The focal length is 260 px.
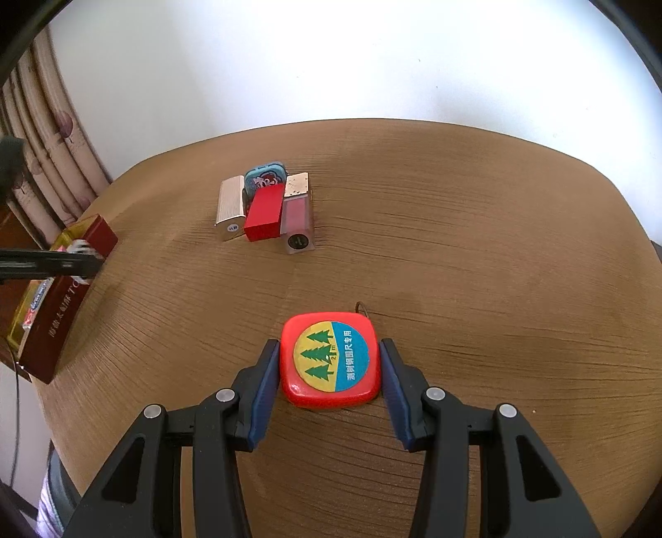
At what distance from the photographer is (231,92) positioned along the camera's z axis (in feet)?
1.359

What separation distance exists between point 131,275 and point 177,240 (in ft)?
0.214

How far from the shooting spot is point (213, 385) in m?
0.127

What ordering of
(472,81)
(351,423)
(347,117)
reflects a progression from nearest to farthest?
(351,423) < (472,81) < (347,117)

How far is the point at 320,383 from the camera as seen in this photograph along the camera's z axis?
9.7 cm

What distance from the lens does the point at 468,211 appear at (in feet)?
0.600

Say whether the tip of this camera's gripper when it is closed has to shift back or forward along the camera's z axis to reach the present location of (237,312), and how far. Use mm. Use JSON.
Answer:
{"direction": "forward", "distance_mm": 29}

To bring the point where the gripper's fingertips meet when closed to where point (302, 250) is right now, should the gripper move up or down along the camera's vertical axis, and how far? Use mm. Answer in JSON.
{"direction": "up", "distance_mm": 56}

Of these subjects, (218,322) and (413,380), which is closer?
(413,380)

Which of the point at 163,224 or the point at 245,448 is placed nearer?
the point at 245,448

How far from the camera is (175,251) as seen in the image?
0.703ft

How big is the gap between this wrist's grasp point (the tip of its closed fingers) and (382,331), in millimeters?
30

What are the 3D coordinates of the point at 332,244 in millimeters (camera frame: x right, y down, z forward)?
(4, -24, 182)

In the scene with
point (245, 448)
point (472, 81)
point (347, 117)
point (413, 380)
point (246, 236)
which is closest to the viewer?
point (245, 448)

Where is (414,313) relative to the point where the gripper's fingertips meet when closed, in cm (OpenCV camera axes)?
(4.9, -1.6, 0.8)

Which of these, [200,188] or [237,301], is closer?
[237,301]

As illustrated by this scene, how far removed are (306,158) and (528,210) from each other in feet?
0.837

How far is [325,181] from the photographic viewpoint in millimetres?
240

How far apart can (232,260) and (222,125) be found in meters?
0.478

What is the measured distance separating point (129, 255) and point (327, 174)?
0.248 meters

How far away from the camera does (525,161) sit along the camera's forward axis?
0.230m

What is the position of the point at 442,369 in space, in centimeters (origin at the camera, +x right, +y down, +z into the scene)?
(5.9, 4.6, 11.4)

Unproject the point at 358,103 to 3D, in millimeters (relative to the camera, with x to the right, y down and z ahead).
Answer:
(59, -316, 380)

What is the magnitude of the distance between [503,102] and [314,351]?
484 mm

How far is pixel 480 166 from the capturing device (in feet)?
0.741

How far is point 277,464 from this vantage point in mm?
98
